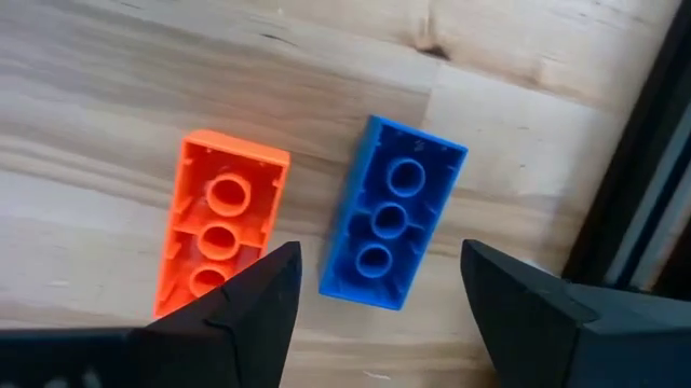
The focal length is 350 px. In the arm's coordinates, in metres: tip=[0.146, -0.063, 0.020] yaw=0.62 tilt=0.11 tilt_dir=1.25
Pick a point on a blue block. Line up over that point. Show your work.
Blue block: pixel (391, 211)
Going straight down, the gripper lands at: (378, 234)
Error right in the picture: about 0.005 m
Error up in the picture: about 0.007 m
Picture right, in the arm's axes = (cos(yaw), sin(yaw)) = (cos(0.62), sin(0.62)) = (0.814, 0.581)
Picture up, in the arm's axes = (-sin(yaw), cos(yaw)) = (-0.581, 0.814)
Move = error right * picture right + error up * picture up = 0.005 * (0.814, 0.581) + 0.007 * (-0.581, 0.814) = (0.000, 0.009) m
New position = tip + move = (0.146, -0.063) + (0.000, 0.009) = (0.146, -0.054) m
Length of the move = sqrt(0.000^2 + 0.009^2) = 0.009 m
Lined up already (within 0.02 m)? 0.009 < 0.02, so yes
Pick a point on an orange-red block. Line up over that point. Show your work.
Orange-red block: pixel (221, 231)
Going straight down, the gripper lands at: (378, 234)
Error right in the picture: about -0.053 m
Error up in the picture: about 0.003 m
Picture right, in the arm's axes = (cos(yaw), sin(yaw)) = (cos(0.62), sin(0.62)) = (0.814, 0.581)
Picture up, in the arm's axes = (-sin(yaw), cos(yaw)) = (-0.581, 0.814)
Move = error right * picture right + error up * picture up = -0.053 * (0.814, 0.581) + 0.003 * (-0.581, 0.814) = (-0.045, -0.028) m
New position = tip + move = (0.146, -0.063) + (-0.045, -0.028) = (0.101, -0.091) m
Length of the move = sqrt((-0.045)^2 + (-0.028)^2) = 0.053 m
Lined up already (within 0.02 m)? 0.053 >= 0.02, so no
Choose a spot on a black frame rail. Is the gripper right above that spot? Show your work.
Black frame rail: pixel (637, 217)
Going straight down, the gripper lands at: (378, 234)
Error right in the picture: about 0.107 m
Error up in the picture: about 0.001 m
Picture right, in the arm's axes = (cos(yaw), sin(yaw)) = (cos(0.62), sin(0.62)) = (0.814, 0.581)
Picture up, in the arm's axes = (-sin(yaw), cos(yaw)) = (-0.581, 0.814)
Move = error right * picture right + error up * picture up = 0.107 * (0.814, 0.581) + 0.001 * (-0.581, 0.814) = (0.087, 0.063) m
New position = tip + move = (0.146, -0.063) + (0.087, 0.063) = (0.233, 0.000) m
Length of the move = sqrt(0.087^2 + 0.063^2) = 0.107 m
Lined up (within 0.02 m)? 0.107 >= 0.02, so no
